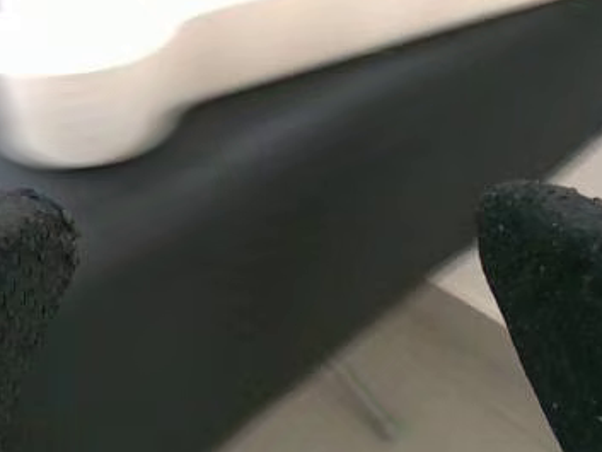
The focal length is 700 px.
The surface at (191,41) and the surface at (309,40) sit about 0.047 m from each other.
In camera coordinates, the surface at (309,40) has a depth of 0.224 m.
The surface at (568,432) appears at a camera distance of 0.085 m.
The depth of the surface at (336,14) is 0.226 m.
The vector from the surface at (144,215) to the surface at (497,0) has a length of 0.181 m.
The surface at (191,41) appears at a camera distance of 0.193 m.
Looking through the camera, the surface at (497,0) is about 0.277 m away.
